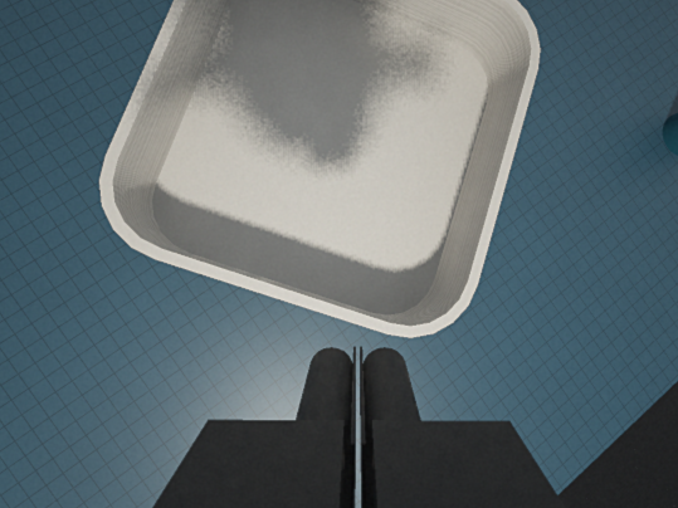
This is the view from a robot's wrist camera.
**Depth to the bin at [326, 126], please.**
The bin at [326, 126] sits 10.4 in from the camera.

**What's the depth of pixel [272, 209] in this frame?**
From the viewpoint of this photo, pixel [272, 209] is 10.1 in away.

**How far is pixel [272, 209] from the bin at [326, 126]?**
Straight-line distance, pixel [272, 209] to the bin at [326, 126]: 2.8 in.

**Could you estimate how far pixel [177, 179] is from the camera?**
The camera is separated from pixel [177, 179] by 9.9 in.

